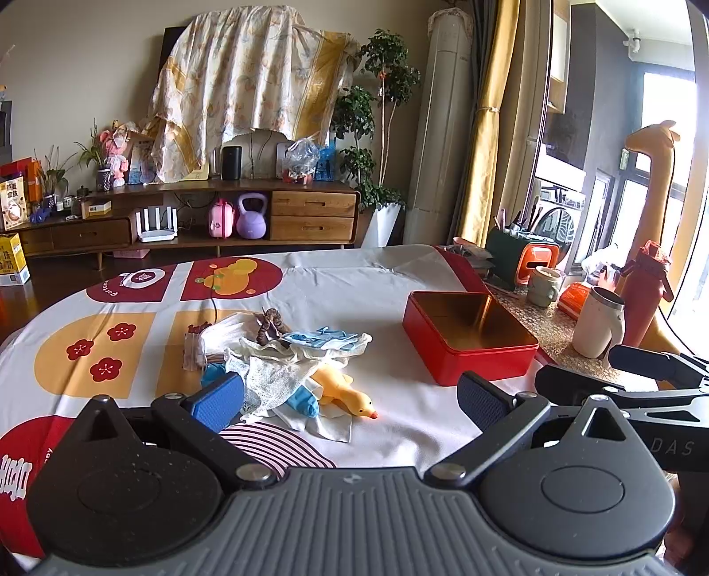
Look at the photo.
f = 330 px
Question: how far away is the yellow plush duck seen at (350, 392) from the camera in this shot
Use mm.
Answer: 388 millimetres.

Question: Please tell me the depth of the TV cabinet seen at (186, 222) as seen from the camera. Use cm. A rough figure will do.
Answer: Estimated at 192 centimetres.

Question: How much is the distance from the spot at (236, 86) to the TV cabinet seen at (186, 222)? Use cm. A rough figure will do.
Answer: I get 91 centimetres.

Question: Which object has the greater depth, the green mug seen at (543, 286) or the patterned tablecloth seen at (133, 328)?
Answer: The green mug sits farther back.

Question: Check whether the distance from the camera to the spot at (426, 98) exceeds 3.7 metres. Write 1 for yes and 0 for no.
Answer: 0

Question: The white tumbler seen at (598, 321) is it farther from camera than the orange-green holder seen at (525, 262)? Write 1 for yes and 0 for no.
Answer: 0

